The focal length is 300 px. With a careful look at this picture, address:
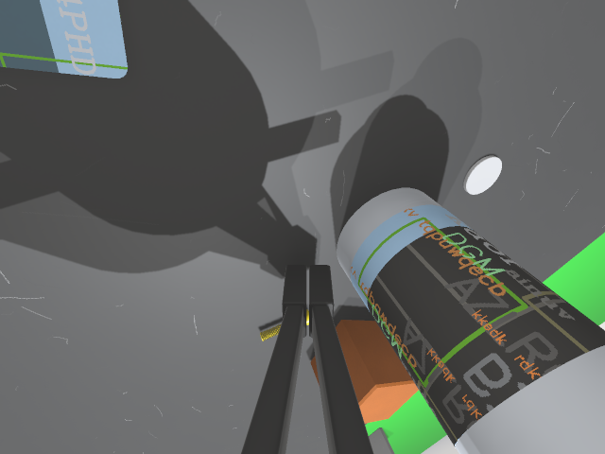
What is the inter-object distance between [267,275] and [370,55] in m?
0.10

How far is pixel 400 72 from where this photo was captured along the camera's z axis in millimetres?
101

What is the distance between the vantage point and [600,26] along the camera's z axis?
0.384 ft

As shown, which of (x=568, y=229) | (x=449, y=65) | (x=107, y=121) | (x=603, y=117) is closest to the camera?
(x=107, y=121)

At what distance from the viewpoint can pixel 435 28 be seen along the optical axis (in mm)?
96

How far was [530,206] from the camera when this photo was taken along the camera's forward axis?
0.18m

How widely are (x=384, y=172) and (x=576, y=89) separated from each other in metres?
0.10

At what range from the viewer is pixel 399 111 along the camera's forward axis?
109mm

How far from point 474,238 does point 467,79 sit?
0.196 ft

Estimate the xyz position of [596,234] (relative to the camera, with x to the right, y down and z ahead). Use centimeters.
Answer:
(22.9, 0.6, 23.0)

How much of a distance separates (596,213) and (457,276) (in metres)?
0.20

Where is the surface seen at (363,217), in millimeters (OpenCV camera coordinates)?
(26, -4, 127)

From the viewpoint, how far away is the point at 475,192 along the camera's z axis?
5.82 inches

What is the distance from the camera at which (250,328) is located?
15.5 centimetres

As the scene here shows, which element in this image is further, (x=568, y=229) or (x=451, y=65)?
(x=568, y=229)

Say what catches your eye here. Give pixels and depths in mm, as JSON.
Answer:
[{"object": "coin", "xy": [482, 175], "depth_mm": 142}, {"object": "cube", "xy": [372, 370], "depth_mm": 155}, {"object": "bottle", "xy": [476, 331], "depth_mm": 81}]

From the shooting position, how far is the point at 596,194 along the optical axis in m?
0.19

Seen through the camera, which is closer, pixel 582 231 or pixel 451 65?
pixel 451 65
